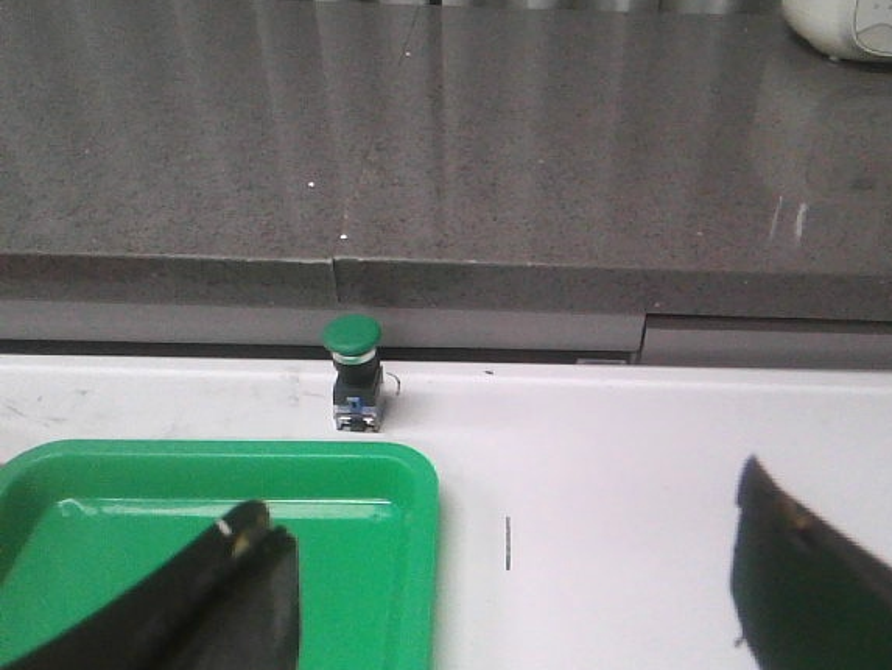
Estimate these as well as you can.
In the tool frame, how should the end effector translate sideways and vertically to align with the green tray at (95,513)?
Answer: The gripper should go 24.7 centimeters left and 19.2 centimeters down.
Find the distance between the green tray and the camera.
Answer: 46.9 centimeters or so.
